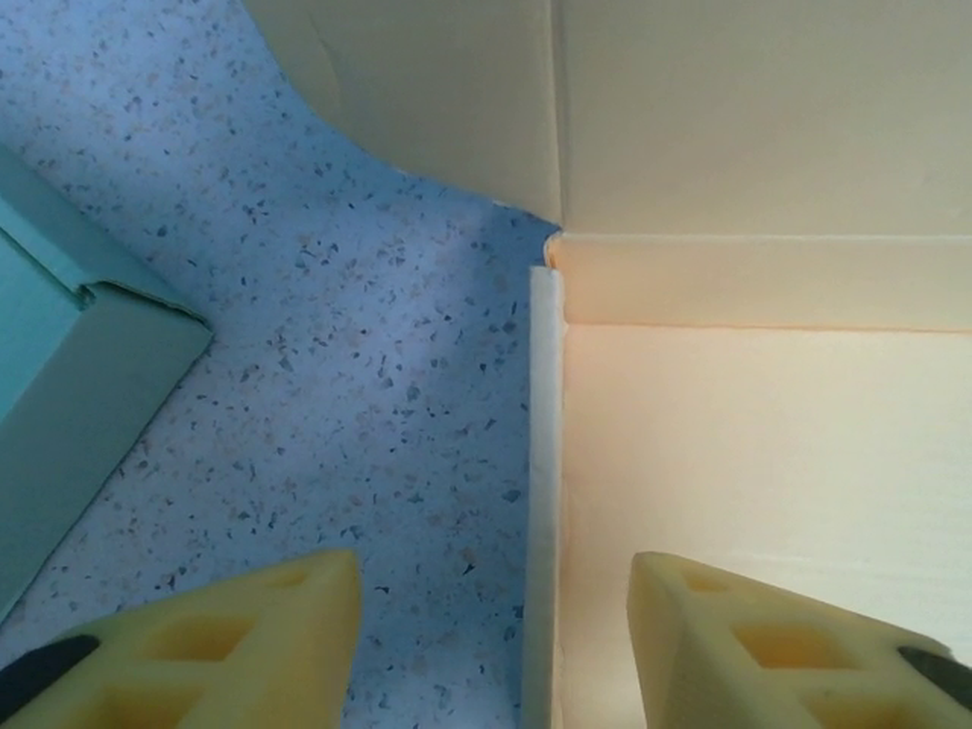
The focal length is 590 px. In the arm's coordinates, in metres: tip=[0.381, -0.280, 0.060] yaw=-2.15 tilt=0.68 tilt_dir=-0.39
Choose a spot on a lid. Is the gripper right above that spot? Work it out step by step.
Lid: at (79, 254)
Where the gripper would land: (525, 547)
Error right in the picture ≈ -0.093 m
Error up in the picture ≈ 0.064 m
Picture right, in the arm's axes = (cos(yaw), sin(yaw)) = (cos(-2.15), sin(-2.15)) = (-0.547, -0.837)
Picture up, in the arm's axes = (-sin(yaw), cos(yaw)) = (0.837, -0.547)
Move = error right * picture right + error up * picture up = -0.093 * (-0.547, -0.837) + 0.064 * (0.837, -0.547) = (0.104, 0.043) m
Target = tip + move = (0.381, -0.280) + (0.104, 0.043) = (0.485, -0.237) m
Length of the move = sqrt(0.104^2 + 0.043^2) = 0.113 m
Lined up (within 0.02 m)? 0.113 >= 0.02, so no
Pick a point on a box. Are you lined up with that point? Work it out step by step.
Box: at (795, 243)
Where the gripper would land: (525, 547)
Error right in the picture ≈ 0.050 m
Error up in the picture ≈ 0.054 m
Picture right, in the arm's axes = (cos(yaw), sin(yaw)) = (cos(-2.15), sin(-2.15)) = (-0.547, -0.837)
Picture up, in the arm's axes = (-sin(yaw), cos(yaw)) = (0.837, -0.547)
Move = error right * picture right + error up * picture up = 0.050 * (-0.547, -0.837) + 0.054 * (0.837, -0.547) = (0.018, -0.071) m
Target = tip + move = (0.381, -0.280) + (0.018, -0.071) = (0.399, -0.351) m
Length of the move = sqrt(0.018^2 + (-0.071)^2) = 0.073 m
Lined up (within 0.02 m)? 0.073 >= 0.02, so no
